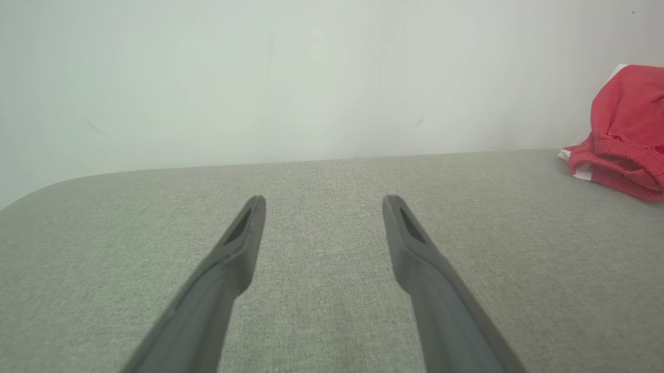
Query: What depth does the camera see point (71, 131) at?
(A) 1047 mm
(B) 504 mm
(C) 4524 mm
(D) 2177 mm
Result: (B) 504 mm
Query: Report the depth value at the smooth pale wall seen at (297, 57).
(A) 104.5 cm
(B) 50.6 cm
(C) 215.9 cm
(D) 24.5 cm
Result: (B) 50.6 cm
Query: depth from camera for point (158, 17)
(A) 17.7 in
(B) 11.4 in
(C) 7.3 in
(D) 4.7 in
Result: (A) 17.7 in
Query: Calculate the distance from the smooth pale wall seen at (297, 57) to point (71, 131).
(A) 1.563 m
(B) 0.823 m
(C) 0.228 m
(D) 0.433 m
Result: (D) 0.433 m
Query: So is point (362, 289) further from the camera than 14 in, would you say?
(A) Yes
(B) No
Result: (B) No
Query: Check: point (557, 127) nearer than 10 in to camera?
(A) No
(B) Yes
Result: (A) No
